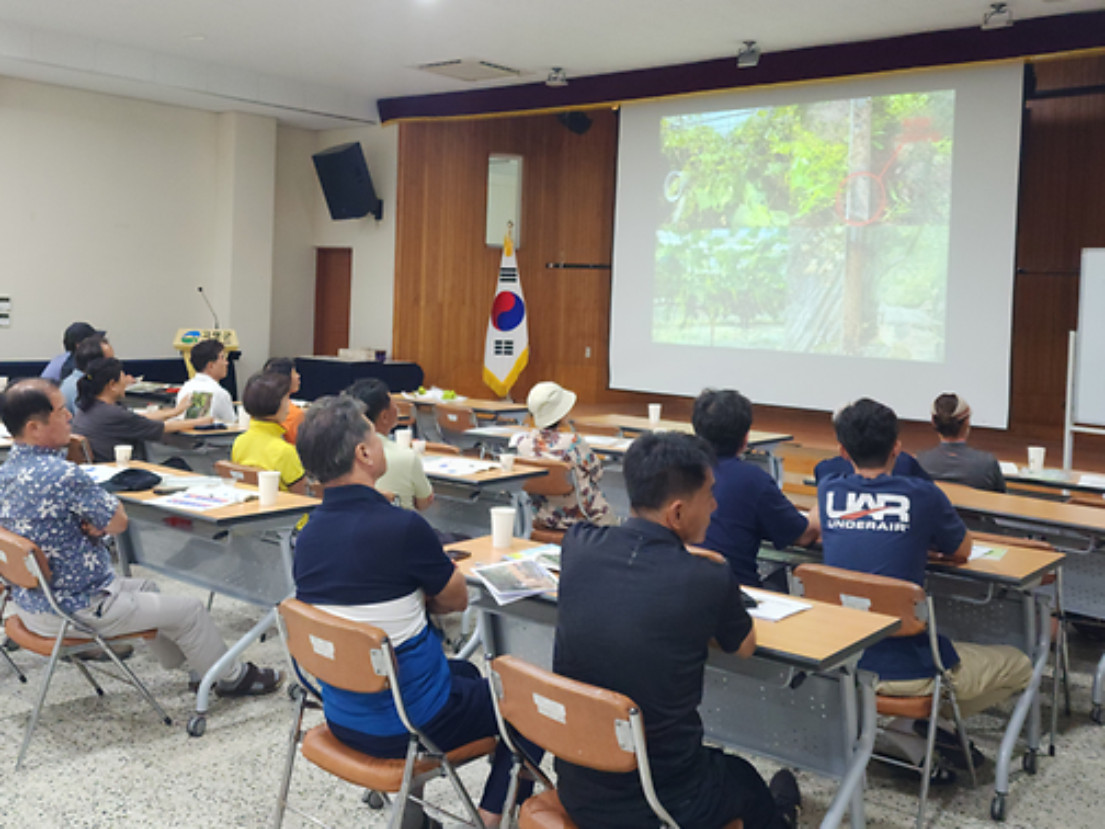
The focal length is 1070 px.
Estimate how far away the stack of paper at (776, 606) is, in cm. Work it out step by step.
Endpoints: (740, 591), (812, 606)
Real size ≈ 18.5 cm
Apparent size = √((812 - 740)² + (606 - 591)²) = 74 px
Distance from the camera = focal length × real size / apparent size = 1070 × 18.5 / 74 = 267.5 cm
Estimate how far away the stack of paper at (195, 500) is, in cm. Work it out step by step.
Endpoints: (147, 504), (256, 493)
Real size ≈ 39.0 cm
Apparent size = √((256 - 147)² + (504 - 493)²) = 110 px
Distance from the camera = focal length × real size / apparent size = 1070 × 39.0 / 110 = 379.4 cm
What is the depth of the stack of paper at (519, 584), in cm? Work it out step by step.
Endpoints: (482, 584), (556, 576)
Real size ≈ 19.4 cm
Apparent size = √((556 - 482)² + (584 - 576)²) = 74 px
Distance from the camera = focal length × real size / apparent size = 1070 × 19.4 / 74 = 280.5 cm
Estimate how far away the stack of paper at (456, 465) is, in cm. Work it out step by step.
Endpoints: (423, 465), (500, 469)
Real size ≈ 34.3 cm
Apparent size = √((500 - 423)² + (469 - 465)²) = 77 px
Distance from the camera = focal length × real size / apparent size = 1070 × 34.3 / 77 = 476.6 cm
